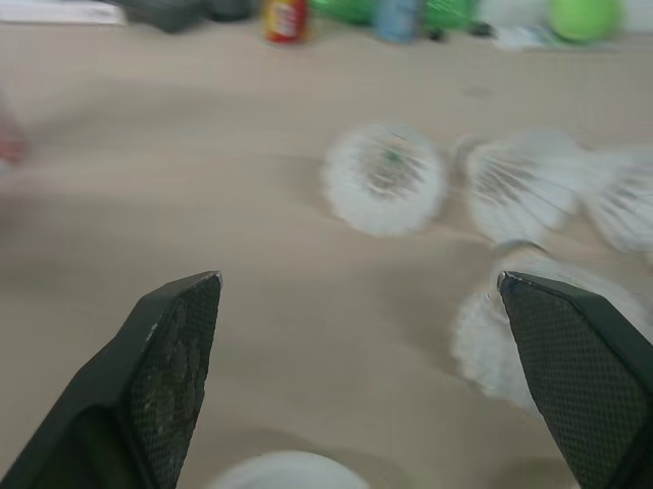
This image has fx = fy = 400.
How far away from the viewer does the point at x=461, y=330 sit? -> 16.6 centimetres
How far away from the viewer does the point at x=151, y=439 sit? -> 6.2 centimetres
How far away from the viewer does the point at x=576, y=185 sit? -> 22.0 centimetres
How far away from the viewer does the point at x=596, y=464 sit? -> 6.6 centimetres
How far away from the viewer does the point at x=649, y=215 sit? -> 19.7 centimetres
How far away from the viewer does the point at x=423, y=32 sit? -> 47.5 centimetres
